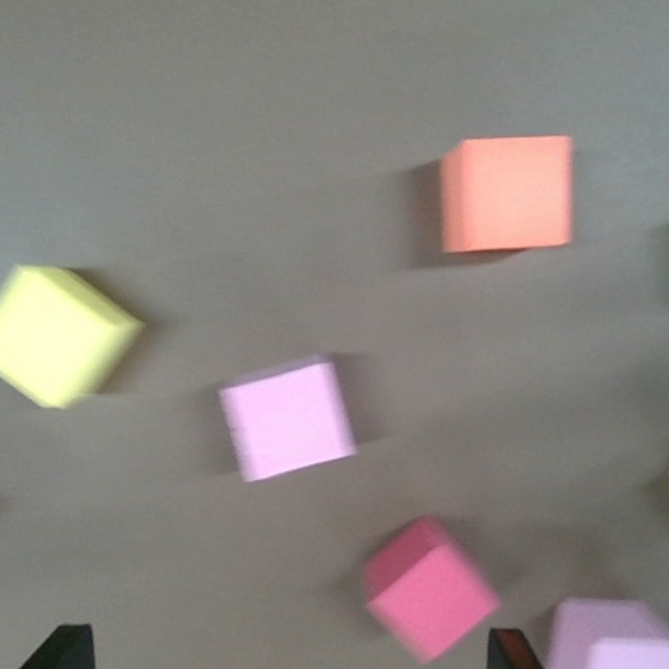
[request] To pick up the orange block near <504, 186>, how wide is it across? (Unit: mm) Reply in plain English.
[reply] The orange block near <504, 186> has a width of 78mm.
